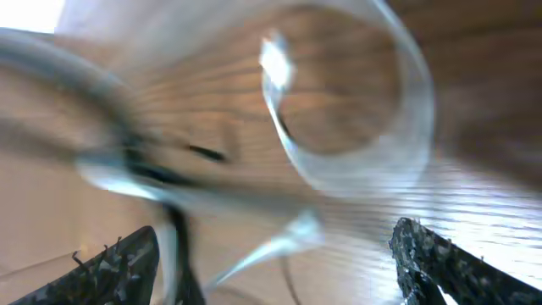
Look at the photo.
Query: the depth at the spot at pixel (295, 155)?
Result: about 0.177 m
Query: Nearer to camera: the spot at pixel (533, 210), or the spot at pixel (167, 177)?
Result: the spot at pixel (533, 210)
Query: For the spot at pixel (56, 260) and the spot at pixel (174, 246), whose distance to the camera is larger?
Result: the spot at pixel (56, 260)
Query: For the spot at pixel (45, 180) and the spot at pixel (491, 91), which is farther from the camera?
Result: the spot at pixel (45, 180)
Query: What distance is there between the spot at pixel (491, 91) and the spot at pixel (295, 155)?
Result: about 0.103 m
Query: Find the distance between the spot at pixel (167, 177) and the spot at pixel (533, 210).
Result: about 0.302 m
